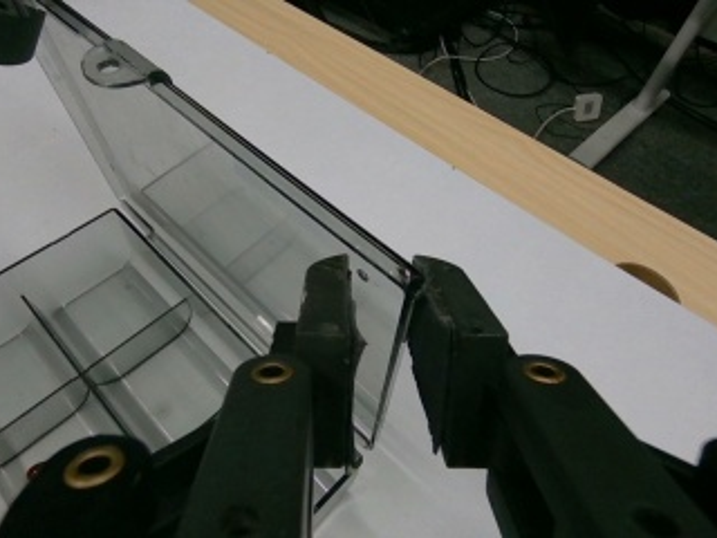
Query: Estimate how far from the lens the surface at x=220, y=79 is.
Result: 397 millimeters
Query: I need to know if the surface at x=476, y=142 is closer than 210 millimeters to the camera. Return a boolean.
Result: false
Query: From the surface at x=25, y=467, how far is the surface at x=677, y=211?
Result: 1492 millimeters
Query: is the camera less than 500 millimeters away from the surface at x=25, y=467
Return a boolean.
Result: true
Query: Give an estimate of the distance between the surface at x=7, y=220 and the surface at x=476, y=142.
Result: 345 millimeters
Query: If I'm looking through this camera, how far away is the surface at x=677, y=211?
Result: 1306 millimeters
